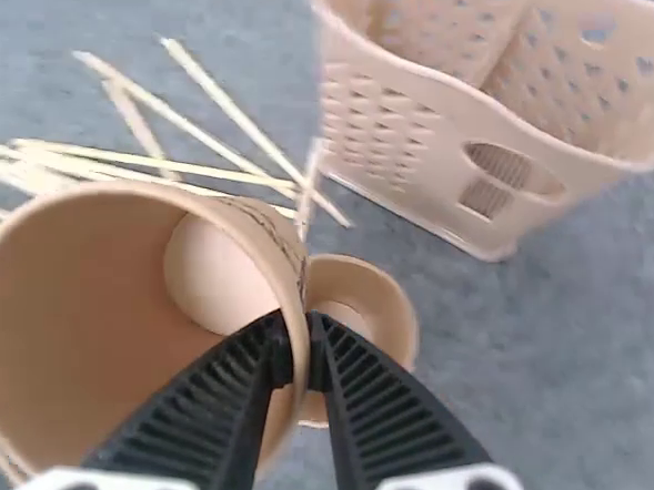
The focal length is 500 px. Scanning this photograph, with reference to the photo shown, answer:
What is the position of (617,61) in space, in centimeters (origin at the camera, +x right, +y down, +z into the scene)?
(13.0, -8.2, 22.1)

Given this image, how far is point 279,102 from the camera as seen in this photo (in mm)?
353

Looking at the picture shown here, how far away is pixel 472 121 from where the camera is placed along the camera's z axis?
192mm

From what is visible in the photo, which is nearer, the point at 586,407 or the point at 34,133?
the point at 586,407

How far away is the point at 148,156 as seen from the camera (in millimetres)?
342

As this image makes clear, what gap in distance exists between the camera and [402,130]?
0.231m

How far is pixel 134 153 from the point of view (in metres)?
0.344

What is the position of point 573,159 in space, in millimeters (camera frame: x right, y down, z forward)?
(89, -31, 178)

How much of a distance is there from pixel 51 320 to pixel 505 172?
25.4 centimetres

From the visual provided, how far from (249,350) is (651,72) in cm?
20.5

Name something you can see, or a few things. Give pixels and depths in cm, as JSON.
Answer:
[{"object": "brown paper cup", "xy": [119, 322], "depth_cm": 17.6}]

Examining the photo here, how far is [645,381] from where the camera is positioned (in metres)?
0.304

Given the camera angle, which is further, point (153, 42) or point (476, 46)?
point (153, 42)

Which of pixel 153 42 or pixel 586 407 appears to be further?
pixel 153 42

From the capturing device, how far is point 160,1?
0.374 m

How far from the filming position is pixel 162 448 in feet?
0.275

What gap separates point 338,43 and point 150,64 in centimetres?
21.5

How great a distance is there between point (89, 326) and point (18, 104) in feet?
0.867
